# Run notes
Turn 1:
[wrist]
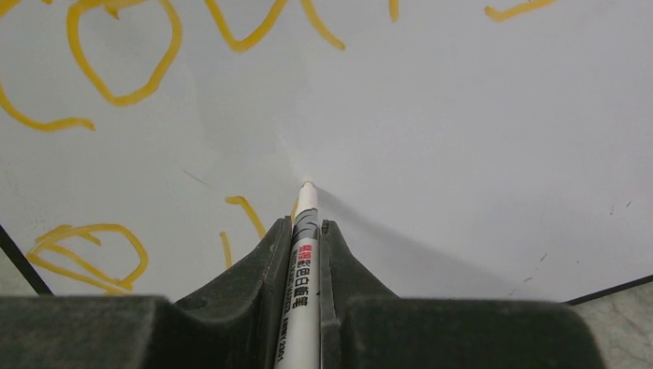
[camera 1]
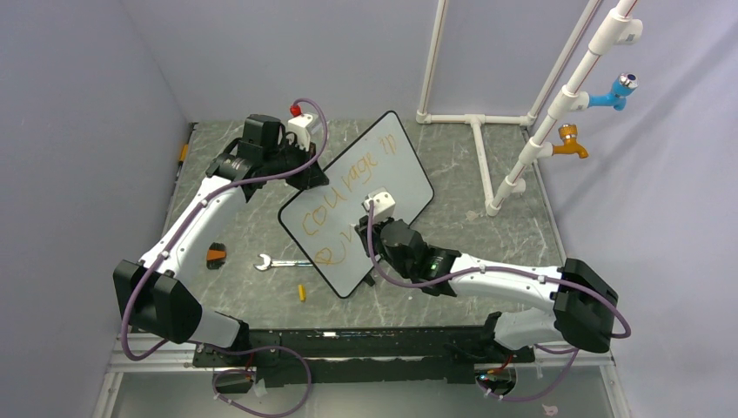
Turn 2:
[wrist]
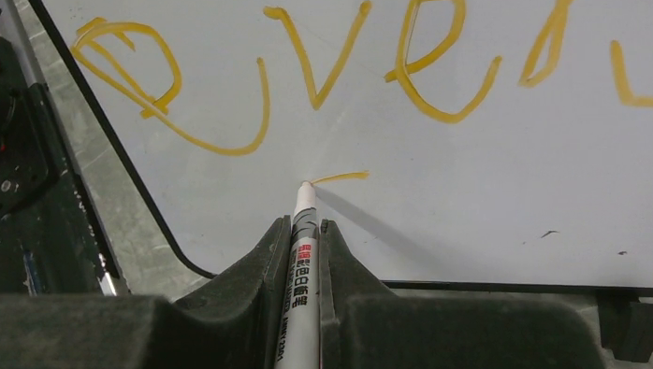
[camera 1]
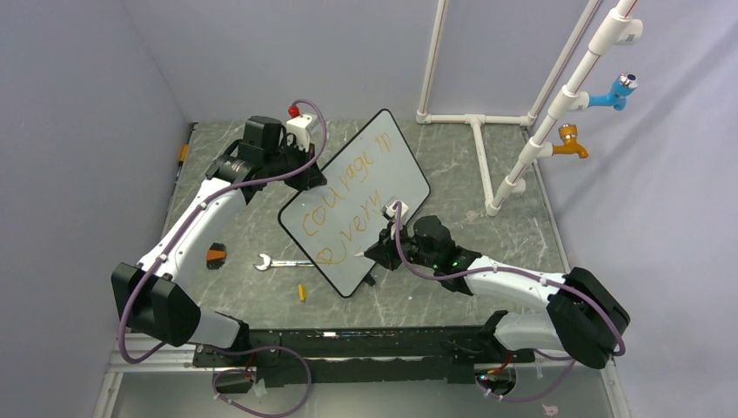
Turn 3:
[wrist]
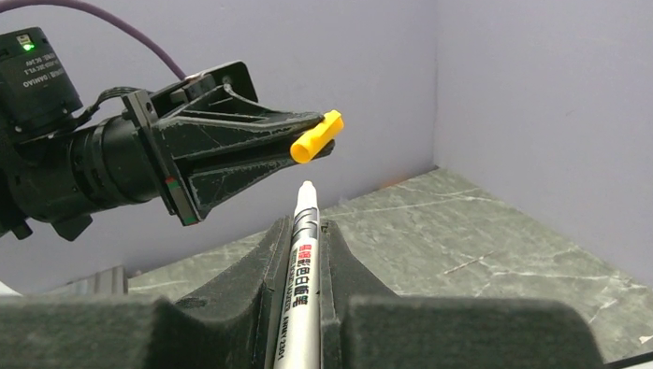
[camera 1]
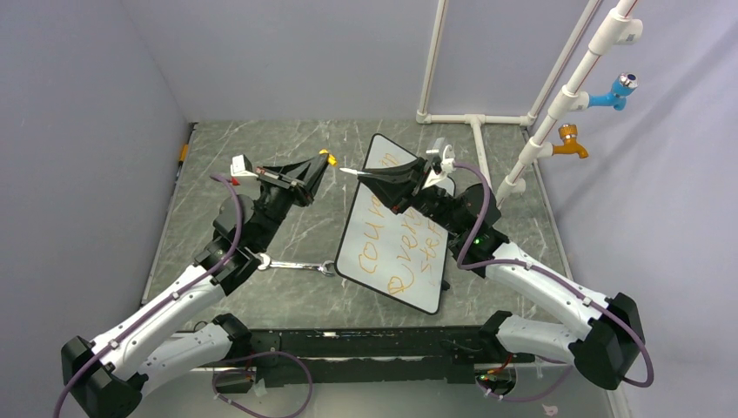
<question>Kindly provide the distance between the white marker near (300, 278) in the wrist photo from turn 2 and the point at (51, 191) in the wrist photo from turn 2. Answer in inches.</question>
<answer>Approximately 12.5 inches</answer>
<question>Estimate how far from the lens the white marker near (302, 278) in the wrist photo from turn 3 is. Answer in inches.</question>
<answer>Approximately 4.2 inches</answer>
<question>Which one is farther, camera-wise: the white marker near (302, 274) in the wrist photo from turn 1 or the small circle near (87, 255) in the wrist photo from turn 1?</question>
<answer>The small circle</answer>
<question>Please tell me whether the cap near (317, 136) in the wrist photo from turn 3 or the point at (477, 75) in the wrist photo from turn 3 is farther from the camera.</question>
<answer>The point at (477, 75) in the wrist photo from turn 3</answer>
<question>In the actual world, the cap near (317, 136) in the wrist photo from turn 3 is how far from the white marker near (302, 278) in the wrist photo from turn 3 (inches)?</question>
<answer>Approximately 3.9 inches</answer>
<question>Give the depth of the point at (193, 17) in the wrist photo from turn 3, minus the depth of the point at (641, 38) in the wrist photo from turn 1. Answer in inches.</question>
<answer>17.8 inches</answer>
